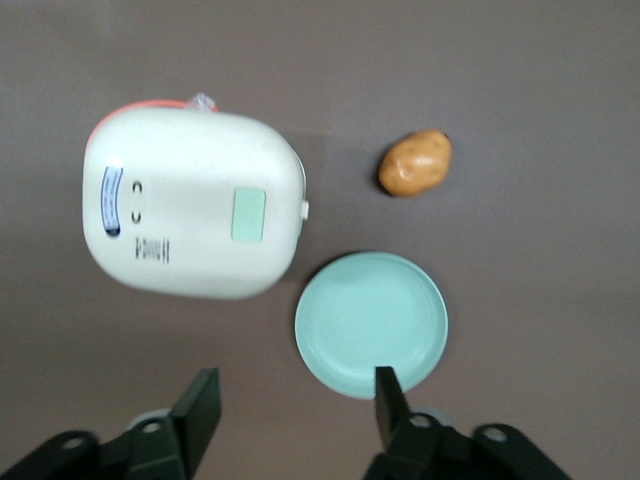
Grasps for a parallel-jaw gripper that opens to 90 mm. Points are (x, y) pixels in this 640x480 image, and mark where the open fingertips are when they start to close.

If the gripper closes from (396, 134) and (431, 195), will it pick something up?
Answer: Yes

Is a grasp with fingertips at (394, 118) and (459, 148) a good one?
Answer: No

